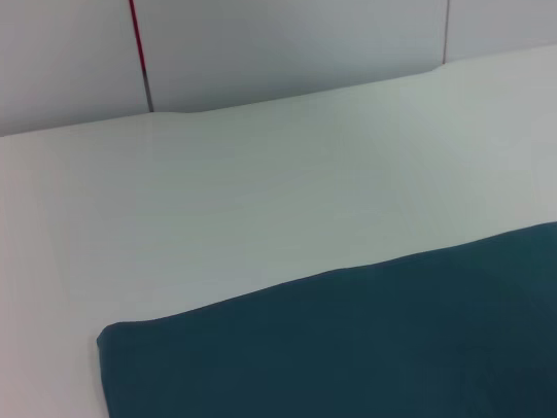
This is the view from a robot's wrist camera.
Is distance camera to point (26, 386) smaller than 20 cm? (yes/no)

No

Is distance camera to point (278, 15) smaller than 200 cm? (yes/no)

Yes

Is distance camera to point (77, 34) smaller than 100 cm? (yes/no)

Yes

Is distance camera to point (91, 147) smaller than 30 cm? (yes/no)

No

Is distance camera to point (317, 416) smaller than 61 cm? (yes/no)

Yes

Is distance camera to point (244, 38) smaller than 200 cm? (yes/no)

Yes

